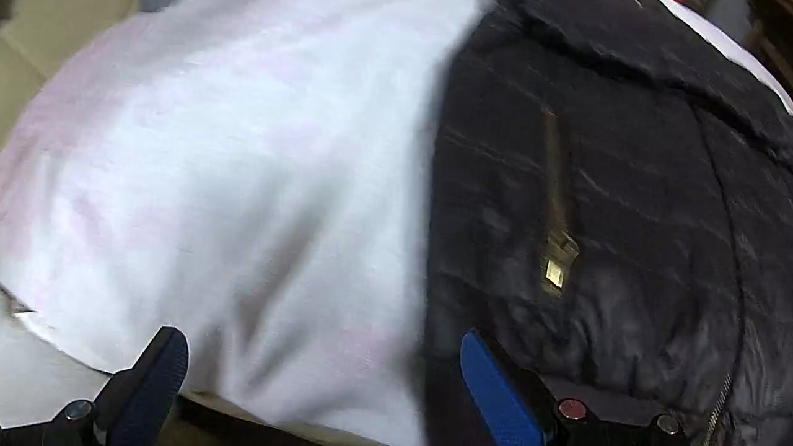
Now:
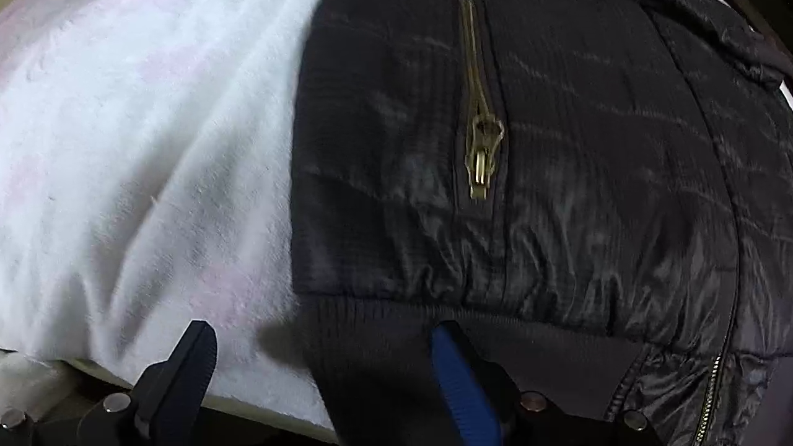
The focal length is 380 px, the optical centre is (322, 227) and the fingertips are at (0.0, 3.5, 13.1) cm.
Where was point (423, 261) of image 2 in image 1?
[512, 338]
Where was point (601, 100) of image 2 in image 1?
[647, 210]
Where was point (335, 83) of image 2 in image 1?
[456, 198]
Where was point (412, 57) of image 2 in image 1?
[511, 176]
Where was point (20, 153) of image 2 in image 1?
[142, 199]
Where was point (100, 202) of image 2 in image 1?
[239, 263]
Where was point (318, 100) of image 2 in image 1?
[445, 213]
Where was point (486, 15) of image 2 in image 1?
[564, 127]
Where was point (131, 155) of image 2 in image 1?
[269, 226]
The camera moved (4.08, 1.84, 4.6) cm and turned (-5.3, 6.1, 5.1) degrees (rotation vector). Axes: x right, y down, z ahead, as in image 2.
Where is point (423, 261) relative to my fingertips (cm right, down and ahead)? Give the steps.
Same point in image 1: (512, 338)
Lens distortion: too large to triangulate
Depth: about 11.9 cm
Right of the camera = (x - centre x) * depth / focal length = (423 - 322) * 11.9 / 380 = 3.2 cm
Down from the camera = (y - centre y) * depth / focal length = (261 - 227) * 11.9 / 380 = 1.1 cm
Offset = (right, down, depth) - fingertips = (3.2, 1.1, 11.9) - (0.0, 3.5, 13.1) = (3.2, -2.4, -1.2) cm
Between the fingers? no
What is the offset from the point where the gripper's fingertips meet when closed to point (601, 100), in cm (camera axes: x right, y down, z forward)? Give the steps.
Same point in image 1: (647, 210)
Lens distortion: too large to triangulate
Depth: about 14.0 cm
Right of the camera: about 13.6 cm
Down from the camera: about -6.2 cm
Offset = (right, down, depth) - fingertips = (13.6, -6.2, 14.0) - (0.0, 3.5, 13.1) = (13.6, -9.7, 0.9) cm
Between the fingers? no
